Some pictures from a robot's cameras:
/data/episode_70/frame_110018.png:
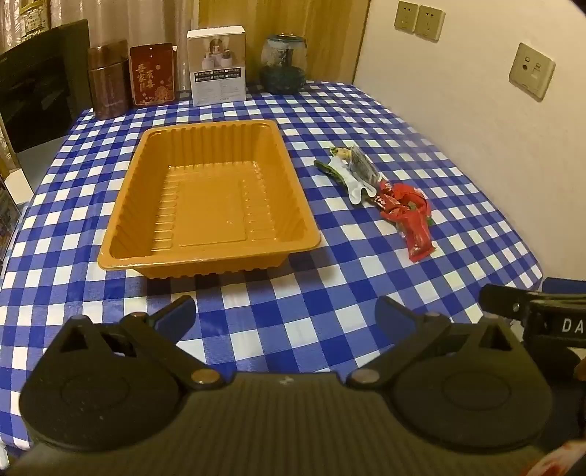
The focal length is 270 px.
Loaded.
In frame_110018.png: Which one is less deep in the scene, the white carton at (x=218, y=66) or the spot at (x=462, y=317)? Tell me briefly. The spot at (x=462, y=317) is in front.
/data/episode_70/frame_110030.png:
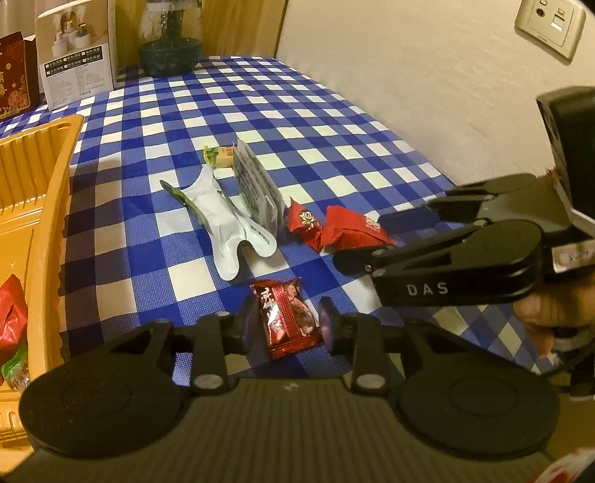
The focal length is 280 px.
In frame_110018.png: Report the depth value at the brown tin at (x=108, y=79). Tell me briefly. 18 in or so.
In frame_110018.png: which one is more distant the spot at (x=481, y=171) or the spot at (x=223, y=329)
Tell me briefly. The more distant is the spot at (x=481, y=171).
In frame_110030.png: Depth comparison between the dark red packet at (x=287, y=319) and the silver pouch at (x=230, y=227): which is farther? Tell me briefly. It would be the silver pouch.
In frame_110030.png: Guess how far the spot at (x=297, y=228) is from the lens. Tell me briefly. Close to 8 in.
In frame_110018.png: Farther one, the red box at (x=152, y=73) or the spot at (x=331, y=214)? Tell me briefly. The more distant is the red box at (x=152, y=73).
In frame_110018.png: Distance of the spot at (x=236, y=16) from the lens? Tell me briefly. That's 22 in.
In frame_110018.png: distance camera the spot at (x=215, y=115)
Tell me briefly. 22 in or so.
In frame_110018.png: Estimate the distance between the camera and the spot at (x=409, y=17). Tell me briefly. It's roughly 19 in from the lens.
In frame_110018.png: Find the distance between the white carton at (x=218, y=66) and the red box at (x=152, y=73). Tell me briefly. Roughly 6 in.
